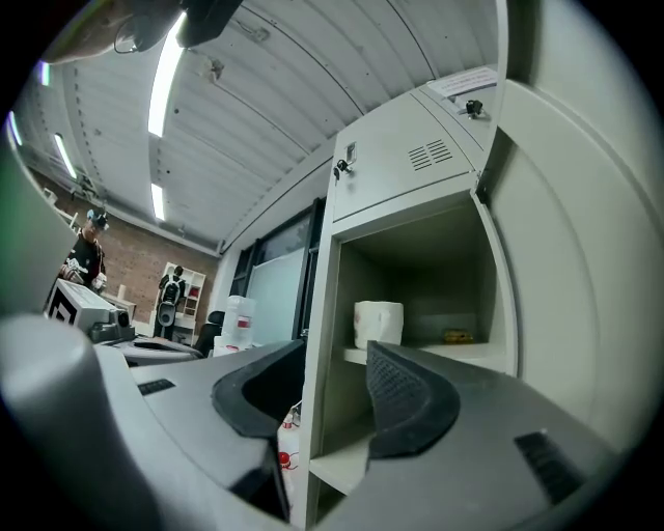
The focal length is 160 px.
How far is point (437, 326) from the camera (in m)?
0.44
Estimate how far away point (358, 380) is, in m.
0.32
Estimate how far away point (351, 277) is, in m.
0.38
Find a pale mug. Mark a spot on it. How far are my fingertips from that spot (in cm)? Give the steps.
Where the fingertips would meet: pixel (324, 338), depth ≈ 10.7 cm
Pale mug: pixel (380, 325), depth ≈ 24.9 cm
Ahead = object depth - fingertip depth = 24.9 - 10.7 = 14.2 cm
Right of the fingertips ≈ 8.6 cm
Down from the fingertips ≈ 5.0 cm
Straight-line distance = sqrt(ahead^2 + right^2 + down^2) = sqrt(14.2^2 + 8.6^2 + 5.0^2) = 17.3 cm
